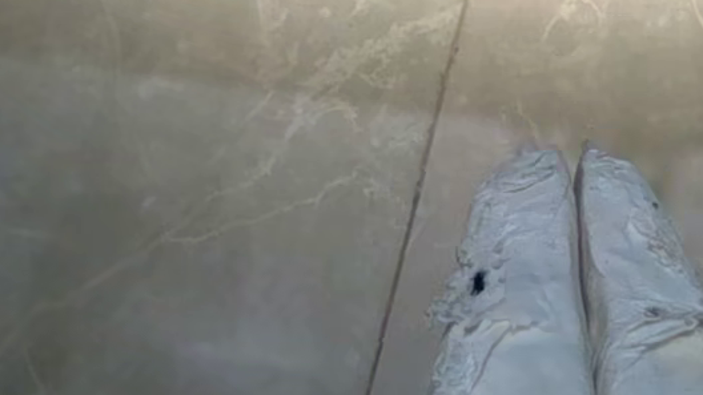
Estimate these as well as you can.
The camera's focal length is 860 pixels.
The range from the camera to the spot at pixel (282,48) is 0.76 m.
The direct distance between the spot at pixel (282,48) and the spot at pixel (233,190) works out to 0.13 m.
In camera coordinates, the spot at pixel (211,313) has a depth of 0.68 m.
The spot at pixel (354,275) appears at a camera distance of 0.66 m.
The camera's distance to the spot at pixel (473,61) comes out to 0.71 m.
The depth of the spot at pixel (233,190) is 0.72 m.
